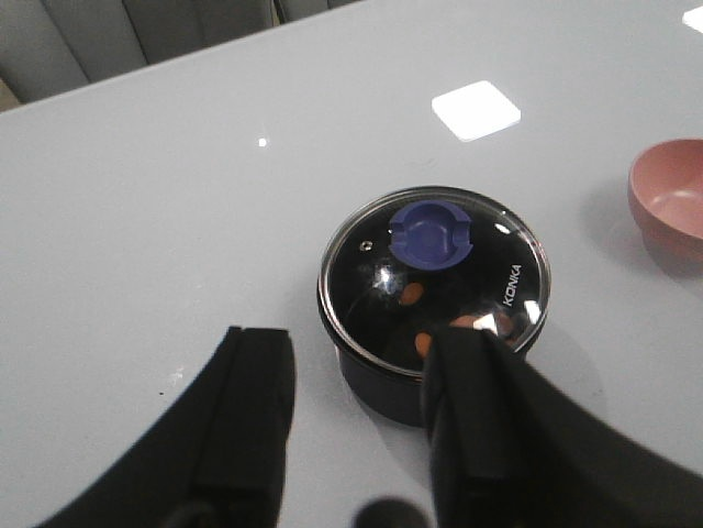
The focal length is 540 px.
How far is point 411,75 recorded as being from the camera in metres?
0.752

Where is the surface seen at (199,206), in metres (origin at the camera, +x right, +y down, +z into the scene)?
(-0.176, -0.038, 0.618)

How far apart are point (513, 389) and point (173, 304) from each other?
480 millimetres

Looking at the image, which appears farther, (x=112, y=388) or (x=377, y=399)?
(x=112, y=388)

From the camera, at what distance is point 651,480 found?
7.0 cm

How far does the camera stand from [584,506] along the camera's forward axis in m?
0.070

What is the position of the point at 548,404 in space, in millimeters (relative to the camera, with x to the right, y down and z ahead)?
(32, 27, 89)

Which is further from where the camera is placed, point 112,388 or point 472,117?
point 472,117

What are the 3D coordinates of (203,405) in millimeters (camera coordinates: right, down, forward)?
(-24, 26, 86)

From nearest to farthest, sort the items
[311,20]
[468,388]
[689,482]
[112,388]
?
1. [689,482]
2. [468,388]
3. [112,388]
4. [311,20]

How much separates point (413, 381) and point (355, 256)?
112 millimetres

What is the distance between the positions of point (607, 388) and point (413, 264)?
20.5 cm

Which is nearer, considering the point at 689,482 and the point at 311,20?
the point at 689,482

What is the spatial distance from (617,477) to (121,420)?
45.9cm

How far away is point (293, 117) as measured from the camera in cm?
71.6

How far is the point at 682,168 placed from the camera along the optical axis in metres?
0.538

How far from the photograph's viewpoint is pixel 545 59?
2.441 ft

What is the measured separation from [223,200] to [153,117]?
0.216 metres

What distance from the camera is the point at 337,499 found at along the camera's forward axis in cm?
39.5

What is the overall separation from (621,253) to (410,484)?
0.971ft

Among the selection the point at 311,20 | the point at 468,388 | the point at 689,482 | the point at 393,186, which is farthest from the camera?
the point at 311,20

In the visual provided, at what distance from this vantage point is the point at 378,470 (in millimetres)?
406

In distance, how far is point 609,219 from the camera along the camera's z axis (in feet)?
1.793
